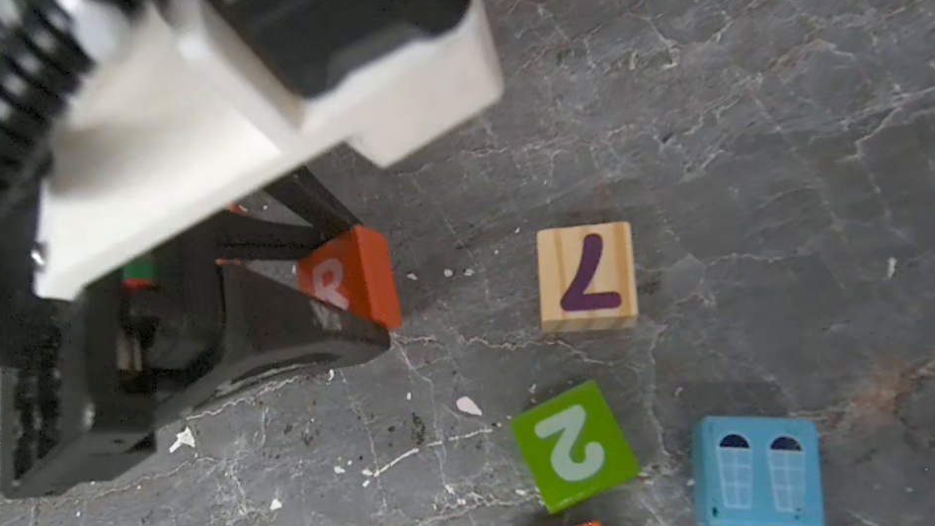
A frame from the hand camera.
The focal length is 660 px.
Which vertical edge of the picture, left or right, is furthest from the blue cube located at 755,457?

left

If the green block located at 572,441 tows the blue cube located at 755,457 behind it, which way is the pair heading in the image, right or left?

left

